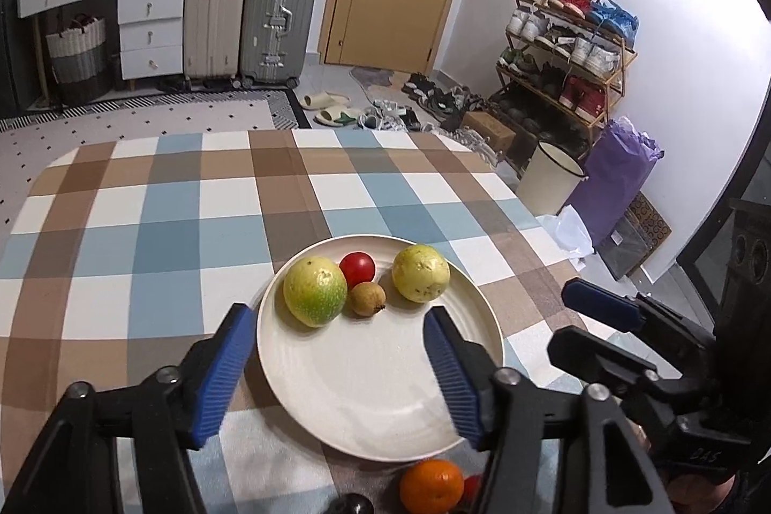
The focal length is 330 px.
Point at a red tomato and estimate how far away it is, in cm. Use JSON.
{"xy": [357, 266], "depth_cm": 26.7}
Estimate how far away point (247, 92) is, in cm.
156.5
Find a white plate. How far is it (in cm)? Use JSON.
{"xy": [357, 383], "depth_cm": 22.1}
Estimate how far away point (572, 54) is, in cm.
102.1
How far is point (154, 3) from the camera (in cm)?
112.3
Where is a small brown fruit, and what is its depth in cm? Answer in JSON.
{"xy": [367, 298], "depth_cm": 25.0}
